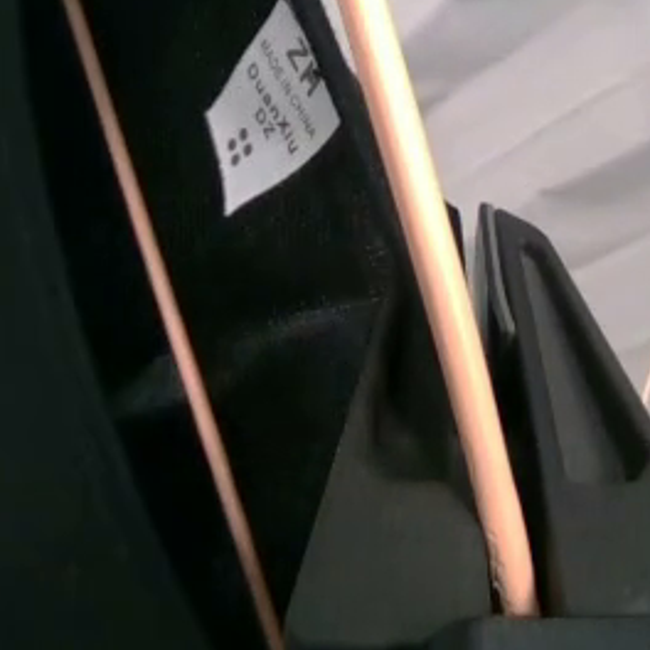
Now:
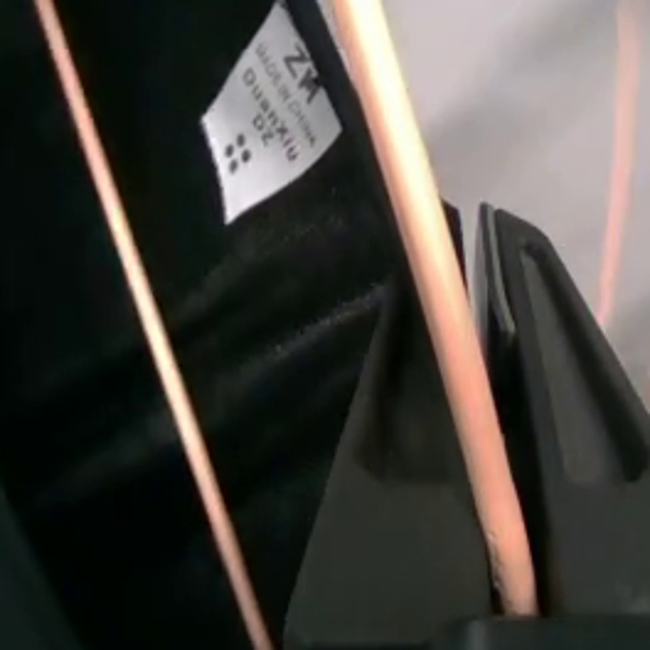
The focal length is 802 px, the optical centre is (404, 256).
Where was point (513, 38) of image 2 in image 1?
[555, 186]
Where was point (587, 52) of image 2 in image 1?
[621, 219]
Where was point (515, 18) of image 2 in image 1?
[562, 169]
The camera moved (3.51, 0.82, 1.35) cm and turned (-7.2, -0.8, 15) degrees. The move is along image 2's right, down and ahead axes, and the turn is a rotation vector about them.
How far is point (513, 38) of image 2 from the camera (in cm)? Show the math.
In image 1: (555, 186)
Lens distortion: small
Corrected for the turn = (555, 186) rotated by (7.2, 0.8, -15) degrees = (533, 44)
Shift in x = 533 - 513 = 20 px
Pixels from centre = 533 - 404 = 129 px
Depth = (focal length * move right - pixels from centre * move ahead) / shift = (802 * 3.51 - 129 * 1.35) / 20 = (2815.02 - 174.15) / 20 = 2640.87 / 20 = 132.0 cm
